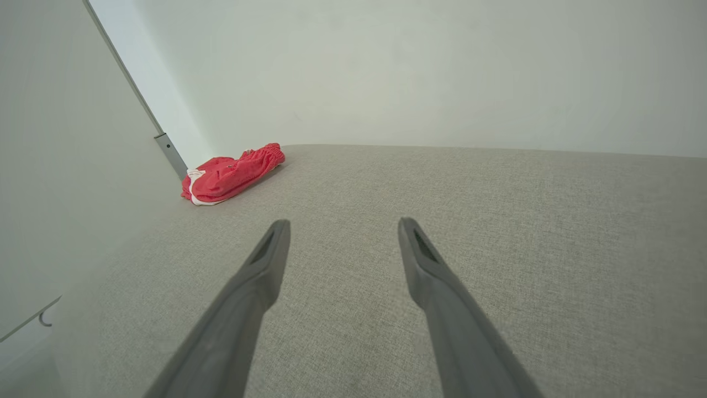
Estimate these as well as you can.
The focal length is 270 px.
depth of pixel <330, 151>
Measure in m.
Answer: 0.484 meters.
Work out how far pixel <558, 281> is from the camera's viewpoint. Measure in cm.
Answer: 17.3 centimeters.
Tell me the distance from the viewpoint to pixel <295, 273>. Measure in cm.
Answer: 24.3 centimeters.
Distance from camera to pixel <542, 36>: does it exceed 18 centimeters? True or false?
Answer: True.
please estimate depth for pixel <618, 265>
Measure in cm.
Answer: 17.1 centimeters.
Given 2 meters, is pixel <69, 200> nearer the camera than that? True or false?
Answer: True.
